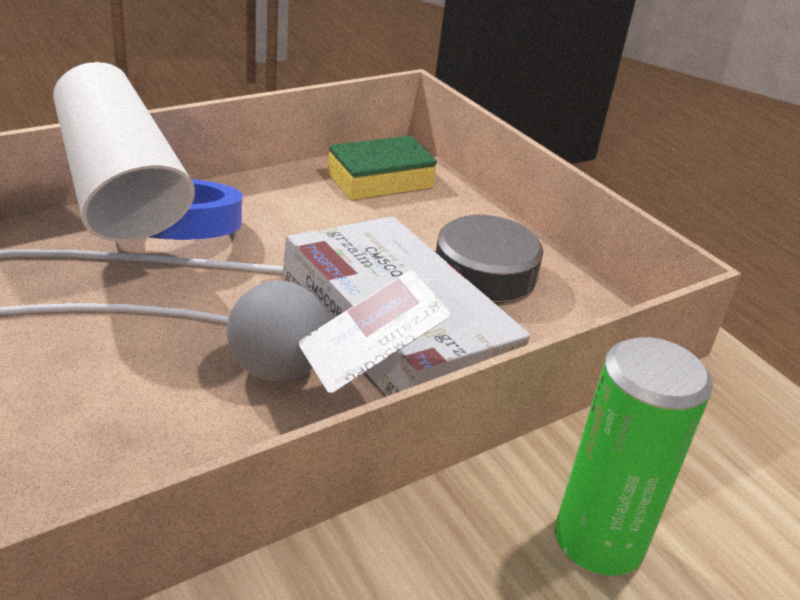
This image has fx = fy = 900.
Of the can located at column 630, row 453 and point column 651, row 117, which is a longer way from the camera? Point column 651, row 117
As seen in the photo, which lies farther from the camera: the ball located at column 274, row 330 or the sponge located at column 381, row 167? The sponge
Where along the depth axis is point column 257, row 509, counting from the camera? 47.1 cm
